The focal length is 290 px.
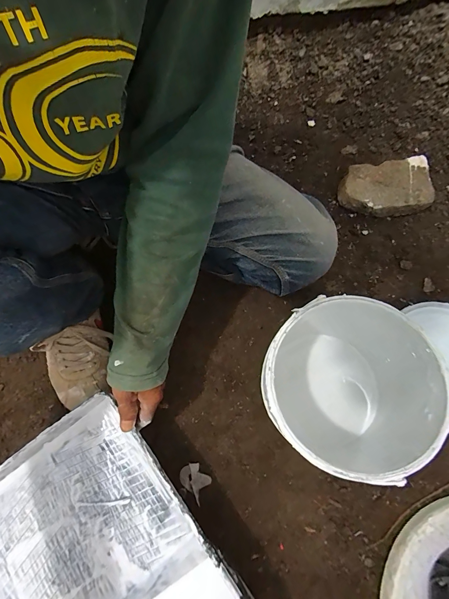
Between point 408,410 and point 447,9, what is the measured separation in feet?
2.754

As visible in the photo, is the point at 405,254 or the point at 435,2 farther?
the point at 435,2

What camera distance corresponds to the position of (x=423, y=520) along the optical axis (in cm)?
38.4

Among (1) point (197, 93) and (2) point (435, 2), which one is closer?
(1) point (197, 93)

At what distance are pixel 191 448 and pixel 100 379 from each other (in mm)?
179

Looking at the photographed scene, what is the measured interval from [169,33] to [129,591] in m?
0.576

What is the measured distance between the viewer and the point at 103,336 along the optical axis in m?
0.477

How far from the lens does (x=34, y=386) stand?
0.493 metres

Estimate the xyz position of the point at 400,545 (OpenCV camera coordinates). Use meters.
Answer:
(0.234, 0.327, 0.389)

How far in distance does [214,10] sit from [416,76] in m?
0.665

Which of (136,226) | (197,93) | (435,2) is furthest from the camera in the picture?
(435,2)

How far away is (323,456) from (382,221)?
17.15 inches

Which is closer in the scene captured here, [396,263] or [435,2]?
[396,263]

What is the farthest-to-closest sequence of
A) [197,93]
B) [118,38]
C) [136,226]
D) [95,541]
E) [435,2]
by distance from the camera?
[435,2], [95,541], [136,226], [197,93], [118,38]

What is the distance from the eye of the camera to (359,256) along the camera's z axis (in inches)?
21.57

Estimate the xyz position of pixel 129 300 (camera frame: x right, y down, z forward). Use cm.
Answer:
(-11.1, 0.2, 34.2)

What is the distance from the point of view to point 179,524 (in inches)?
14.81

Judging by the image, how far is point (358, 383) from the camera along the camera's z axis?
459 mm

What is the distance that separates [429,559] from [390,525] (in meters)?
0.052

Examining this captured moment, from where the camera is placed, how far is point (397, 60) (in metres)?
0.675

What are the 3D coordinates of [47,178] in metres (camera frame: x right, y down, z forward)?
(-0.156, -0.106, 0.257)

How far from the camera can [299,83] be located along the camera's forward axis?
2.276 ft

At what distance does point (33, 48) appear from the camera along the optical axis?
16.8 cm
